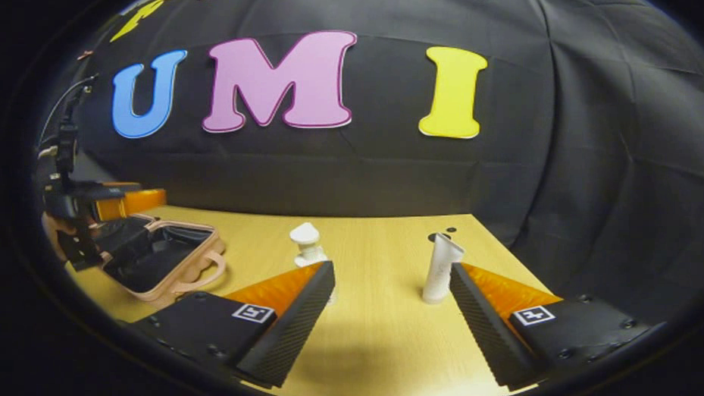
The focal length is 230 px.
**Measure the straight-line distance from point (250,317) to point (282,226). In mm, please. Number only.**
532

**What is the distance between the camera and point (282,226)? In mm, please. Number only.**
582

**I need to know: is point (395,153) nearer the camera than point (250,317) is? Return a boolean.**
false

**Camera-to-point (522,42) range? In mm, please. Number only.**
319

**Measure the straight-line distance from point (346,107) to point (455,67). In mm, please. Number only.**
271

**How far is point (346,107) from me, looking through this camera? In mm, please. Number only.**
457

